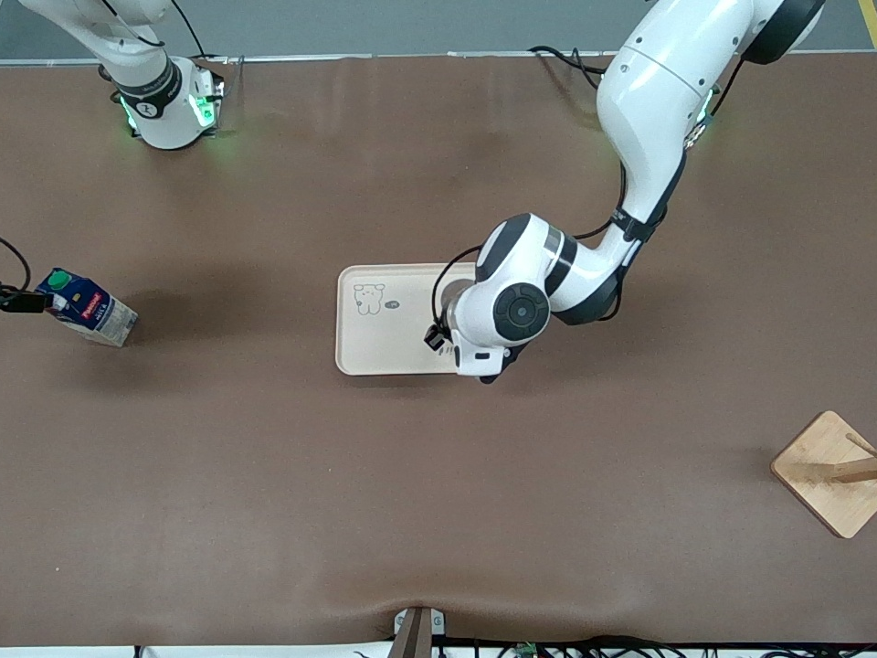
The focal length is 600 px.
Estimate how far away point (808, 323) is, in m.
1.120
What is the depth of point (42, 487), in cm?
104.3
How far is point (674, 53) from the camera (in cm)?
62.2
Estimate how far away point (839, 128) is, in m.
1.283
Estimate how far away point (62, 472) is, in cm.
105.0
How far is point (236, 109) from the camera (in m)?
1.318
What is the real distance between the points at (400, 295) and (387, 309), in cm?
3.9
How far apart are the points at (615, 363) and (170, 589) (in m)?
0.854
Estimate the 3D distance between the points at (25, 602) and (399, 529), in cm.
61.7
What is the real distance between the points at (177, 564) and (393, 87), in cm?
103.5
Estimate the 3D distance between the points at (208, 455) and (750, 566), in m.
0.924
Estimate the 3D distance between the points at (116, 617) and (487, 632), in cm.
59.3
